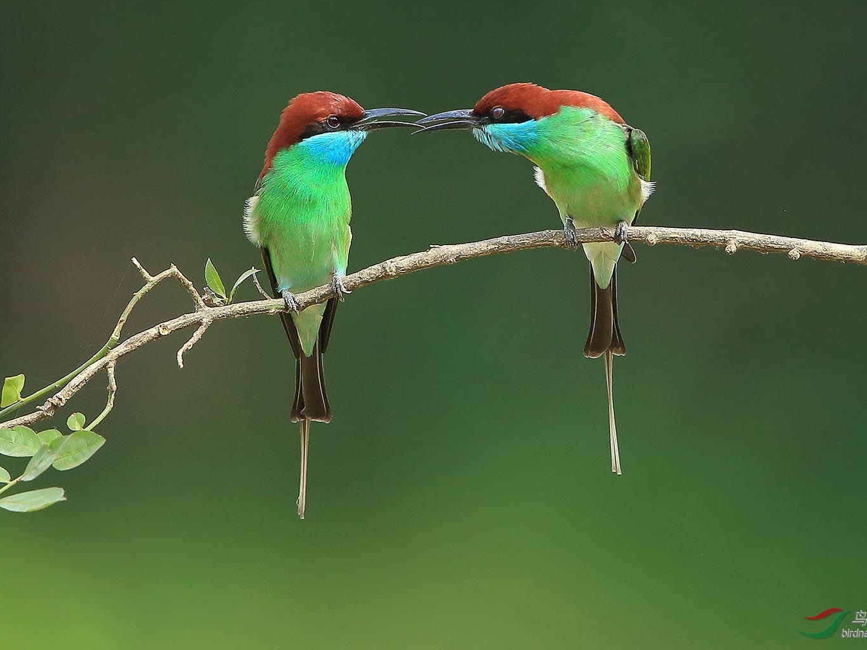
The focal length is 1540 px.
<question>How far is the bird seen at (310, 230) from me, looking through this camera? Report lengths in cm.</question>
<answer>It's about 74.9 cm away.</answer>
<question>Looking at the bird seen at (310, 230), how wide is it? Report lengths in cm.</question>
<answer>Looks like 5.2 cm.</answer>
